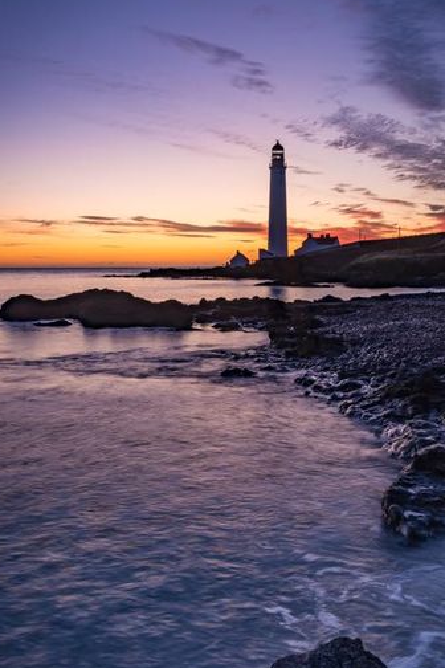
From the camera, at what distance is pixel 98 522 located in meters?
7.42

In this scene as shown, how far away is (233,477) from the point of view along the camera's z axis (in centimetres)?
909

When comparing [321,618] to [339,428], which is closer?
[321,618]

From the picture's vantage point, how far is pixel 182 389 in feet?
54.8

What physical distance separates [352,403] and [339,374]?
342cm

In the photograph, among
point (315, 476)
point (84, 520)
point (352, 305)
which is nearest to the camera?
point (84, 520)

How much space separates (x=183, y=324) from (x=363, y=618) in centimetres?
2763

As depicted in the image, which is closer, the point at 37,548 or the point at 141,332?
the point at 37,548

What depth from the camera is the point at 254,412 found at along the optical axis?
13350 millimetres

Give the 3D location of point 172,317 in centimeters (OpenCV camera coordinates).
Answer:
(-253, -82, 3260)

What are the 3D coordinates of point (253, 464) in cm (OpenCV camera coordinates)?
(49, 204, 974)

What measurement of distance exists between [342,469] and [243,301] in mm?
31470

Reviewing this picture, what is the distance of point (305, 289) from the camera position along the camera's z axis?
223ft

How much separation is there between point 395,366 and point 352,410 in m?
4.58

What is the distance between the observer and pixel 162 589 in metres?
5.72

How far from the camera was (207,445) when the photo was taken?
1097cm

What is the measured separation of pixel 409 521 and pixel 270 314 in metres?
28.3

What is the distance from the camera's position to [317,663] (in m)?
3.49

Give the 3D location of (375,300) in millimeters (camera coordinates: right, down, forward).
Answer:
(10706, -2339, 43883)

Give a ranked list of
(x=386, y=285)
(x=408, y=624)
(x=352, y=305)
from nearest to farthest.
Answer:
(x=408, y=624)
(x=352, y=305)
(x=386, y=285)

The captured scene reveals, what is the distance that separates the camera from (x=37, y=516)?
7702 millimetres

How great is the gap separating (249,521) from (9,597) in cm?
281

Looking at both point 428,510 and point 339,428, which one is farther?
point 339,428
